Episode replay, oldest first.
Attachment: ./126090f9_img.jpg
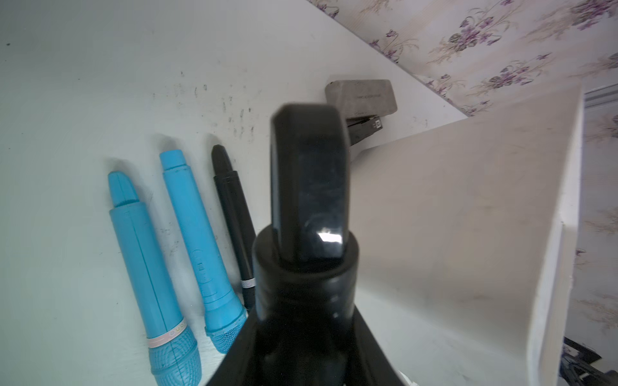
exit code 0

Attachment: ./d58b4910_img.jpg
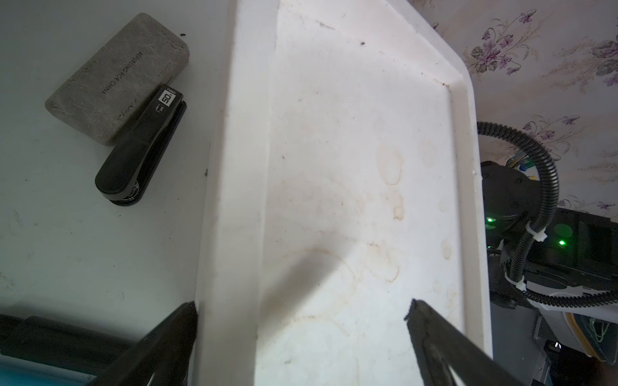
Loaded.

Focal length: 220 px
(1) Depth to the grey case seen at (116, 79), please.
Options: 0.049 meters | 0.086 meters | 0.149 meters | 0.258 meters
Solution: 0.258 meters
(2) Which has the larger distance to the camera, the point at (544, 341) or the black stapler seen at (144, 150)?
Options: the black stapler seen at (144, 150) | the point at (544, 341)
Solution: the point at (544, 341)
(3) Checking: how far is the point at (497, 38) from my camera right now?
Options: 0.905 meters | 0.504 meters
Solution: 0.504 meters
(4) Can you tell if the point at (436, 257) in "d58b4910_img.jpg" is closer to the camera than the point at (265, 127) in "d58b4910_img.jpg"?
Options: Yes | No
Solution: No
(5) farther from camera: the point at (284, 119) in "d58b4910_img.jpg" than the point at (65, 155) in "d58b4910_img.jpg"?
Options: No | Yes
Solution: No
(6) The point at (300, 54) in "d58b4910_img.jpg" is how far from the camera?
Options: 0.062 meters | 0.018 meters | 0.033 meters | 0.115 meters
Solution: 0.115 meters
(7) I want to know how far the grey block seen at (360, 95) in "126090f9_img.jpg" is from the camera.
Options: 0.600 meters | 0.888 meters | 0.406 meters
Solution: 0.406 meters
